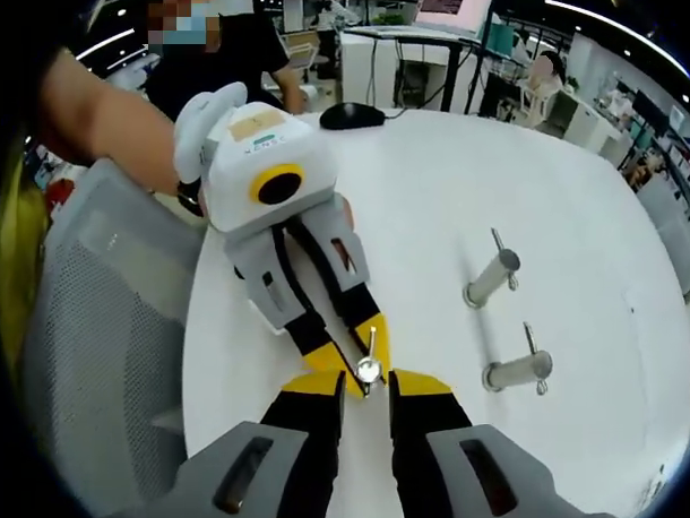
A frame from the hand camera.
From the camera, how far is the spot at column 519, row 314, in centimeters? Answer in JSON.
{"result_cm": 17.9}
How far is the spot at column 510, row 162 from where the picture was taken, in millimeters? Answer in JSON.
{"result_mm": 311}
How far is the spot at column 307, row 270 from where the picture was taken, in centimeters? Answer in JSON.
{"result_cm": 21.5}
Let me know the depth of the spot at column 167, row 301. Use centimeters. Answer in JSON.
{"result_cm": 20.4}
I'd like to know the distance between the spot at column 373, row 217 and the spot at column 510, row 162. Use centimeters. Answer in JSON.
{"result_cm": 28.5}
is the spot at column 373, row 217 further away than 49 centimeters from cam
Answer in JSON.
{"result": false}
